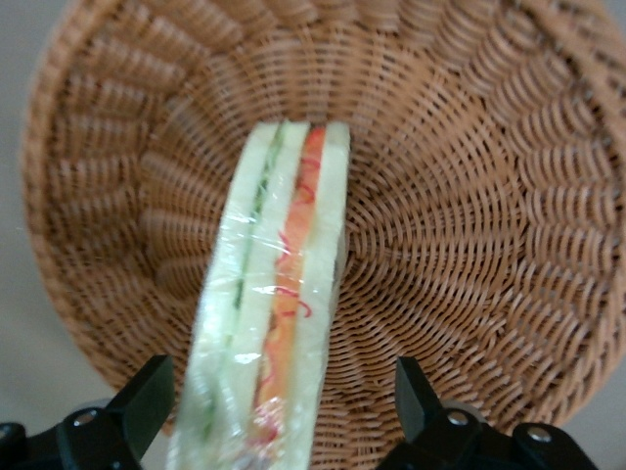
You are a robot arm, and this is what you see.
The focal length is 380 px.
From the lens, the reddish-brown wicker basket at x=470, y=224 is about 199 mm away.
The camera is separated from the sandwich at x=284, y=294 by 146 mm.
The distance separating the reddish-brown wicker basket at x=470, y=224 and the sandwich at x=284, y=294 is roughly 112 mm.
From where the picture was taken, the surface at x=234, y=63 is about 189 mm away.
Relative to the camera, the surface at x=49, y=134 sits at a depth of 176 mm.
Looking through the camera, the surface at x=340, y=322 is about 232 mm away.
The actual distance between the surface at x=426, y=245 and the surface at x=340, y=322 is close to 70 mm.
